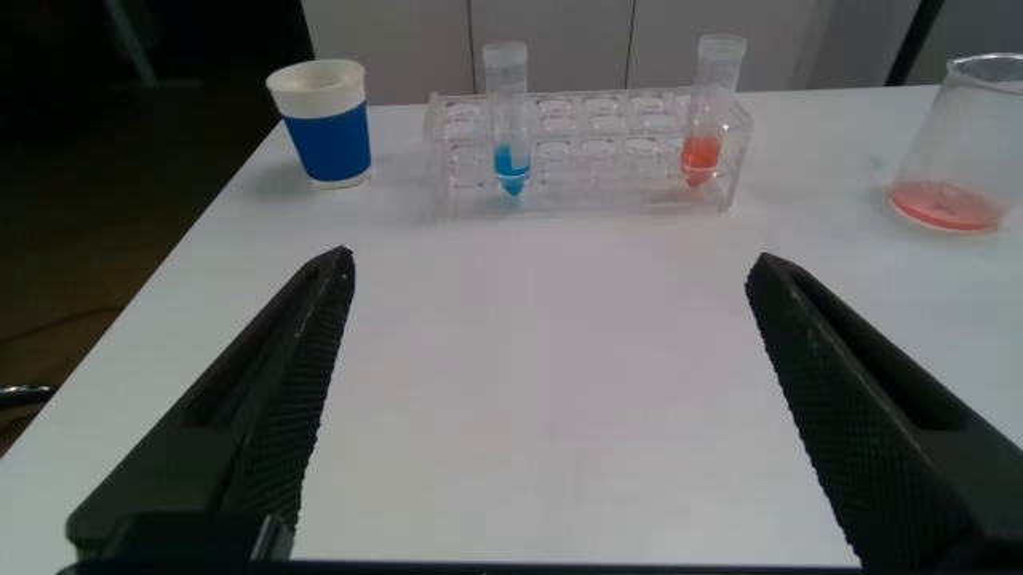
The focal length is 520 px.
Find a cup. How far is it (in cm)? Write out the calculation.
Position in the image: (336, 109)
Opposite edges: (313, 62), (323, 187)
Apparent span = sqrt((323 - 313)^2 + (187 - 62)^2) = 125 px
Real span ≈ 10.9 cm
Depth = focal length * real span / apparent span = 520 * 10.9 / 125 = 45.3 cm
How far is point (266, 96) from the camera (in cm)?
265.5
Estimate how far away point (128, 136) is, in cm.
239.2
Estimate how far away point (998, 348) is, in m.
0.297
